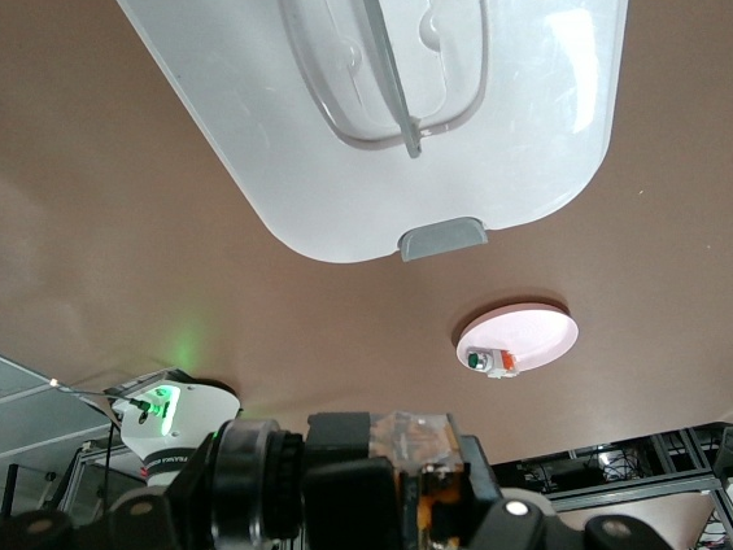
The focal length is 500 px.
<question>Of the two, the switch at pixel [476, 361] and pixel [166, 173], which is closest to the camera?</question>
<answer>pixel [166, 173]</answer>
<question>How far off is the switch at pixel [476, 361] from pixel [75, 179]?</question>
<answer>59.0 centimetres</answer>
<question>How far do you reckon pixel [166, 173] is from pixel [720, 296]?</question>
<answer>76.2 centimetres</answer>
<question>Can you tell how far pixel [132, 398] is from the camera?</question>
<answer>82.4 centimetres</answer>
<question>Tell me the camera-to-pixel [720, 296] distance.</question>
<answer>72.2 centimetres</answer>
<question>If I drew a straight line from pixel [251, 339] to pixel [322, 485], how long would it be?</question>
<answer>65.3 centimetres</answer>
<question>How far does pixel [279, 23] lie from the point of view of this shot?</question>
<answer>24.7 centimetres</answer>
